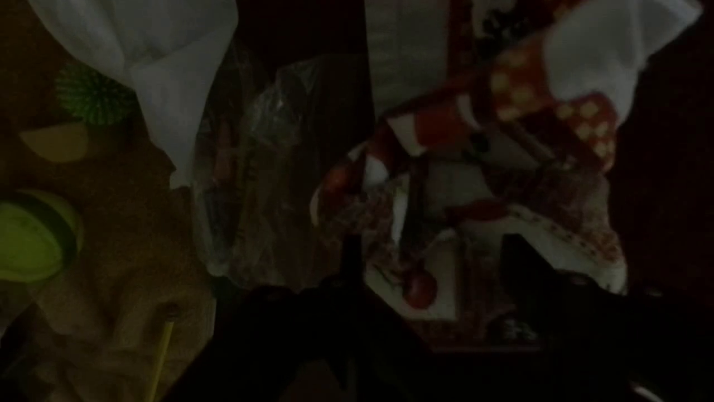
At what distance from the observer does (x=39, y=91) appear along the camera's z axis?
257mm

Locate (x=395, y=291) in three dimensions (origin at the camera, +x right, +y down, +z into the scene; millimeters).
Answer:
(16, 38, 176)

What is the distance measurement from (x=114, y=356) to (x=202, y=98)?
0.326 m

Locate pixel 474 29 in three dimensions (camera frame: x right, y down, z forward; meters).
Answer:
(0.054, -0.080, 0.189)

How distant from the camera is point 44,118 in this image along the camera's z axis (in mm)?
265

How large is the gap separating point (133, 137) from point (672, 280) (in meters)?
0.349

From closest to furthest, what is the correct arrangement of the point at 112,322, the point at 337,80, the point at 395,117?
the point at 395,117, the point at 337,80, the point at 112,322

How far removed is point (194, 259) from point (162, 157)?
0.085 meters

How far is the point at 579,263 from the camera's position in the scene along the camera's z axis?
162 mm

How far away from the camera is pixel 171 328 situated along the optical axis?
0.359 meters

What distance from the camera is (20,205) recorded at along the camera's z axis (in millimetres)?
264

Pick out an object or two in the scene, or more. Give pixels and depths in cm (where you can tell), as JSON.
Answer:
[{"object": "tan cloth", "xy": [128, 318], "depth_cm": 36.0}, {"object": "spiky green ball", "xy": [97, 92], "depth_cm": 22.4}, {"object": "clear plastic bag", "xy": [279, 184]}]

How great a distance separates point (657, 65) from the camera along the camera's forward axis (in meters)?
0.193

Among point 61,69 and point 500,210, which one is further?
point 61,69

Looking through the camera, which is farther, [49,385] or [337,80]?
[49,385]

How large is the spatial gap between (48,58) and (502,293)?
28.4 cm

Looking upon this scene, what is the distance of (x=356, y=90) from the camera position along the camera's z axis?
0.229 metres

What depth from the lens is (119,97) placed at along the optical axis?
0.753 feet
